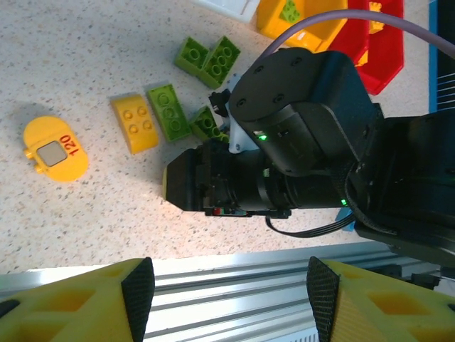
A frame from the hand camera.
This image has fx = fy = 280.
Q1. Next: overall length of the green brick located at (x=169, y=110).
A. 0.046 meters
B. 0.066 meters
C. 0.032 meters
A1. B

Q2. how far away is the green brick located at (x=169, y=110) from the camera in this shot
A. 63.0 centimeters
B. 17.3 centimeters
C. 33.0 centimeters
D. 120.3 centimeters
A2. C

